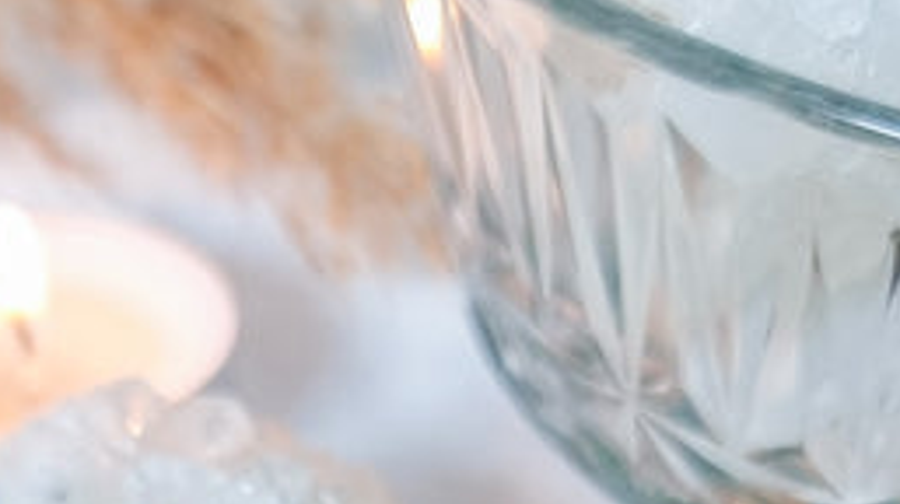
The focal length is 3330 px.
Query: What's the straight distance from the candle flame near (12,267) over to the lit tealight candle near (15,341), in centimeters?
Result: I get 0.7 cm.
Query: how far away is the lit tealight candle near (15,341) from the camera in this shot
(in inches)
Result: Roughly 12.9 in.
